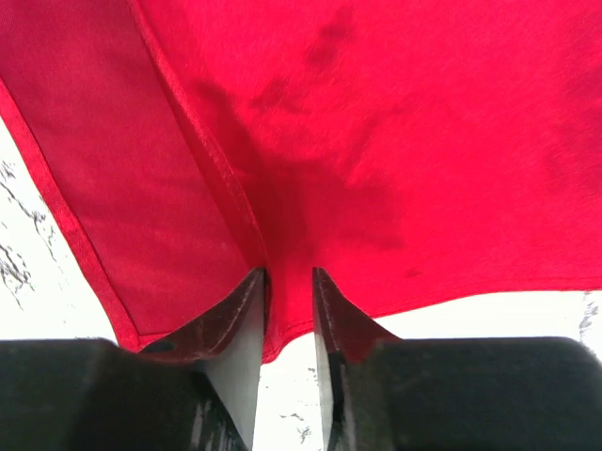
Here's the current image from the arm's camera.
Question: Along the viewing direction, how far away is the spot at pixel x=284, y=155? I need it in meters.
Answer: 0.153 meters

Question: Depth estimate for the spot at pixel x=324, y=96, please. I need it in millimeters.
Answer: 147 millimeters

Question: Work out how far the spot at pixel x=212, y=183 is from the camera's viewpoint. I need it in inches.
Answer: 6.1 inches

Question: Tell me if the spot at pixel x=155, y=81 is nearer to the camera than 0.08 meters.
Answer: no

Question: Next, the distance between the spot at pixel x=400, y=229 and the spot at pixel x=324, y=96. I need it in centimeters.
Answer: 6.8 centimeters

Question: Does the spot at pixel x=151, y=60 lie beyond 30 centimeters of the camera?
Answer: no

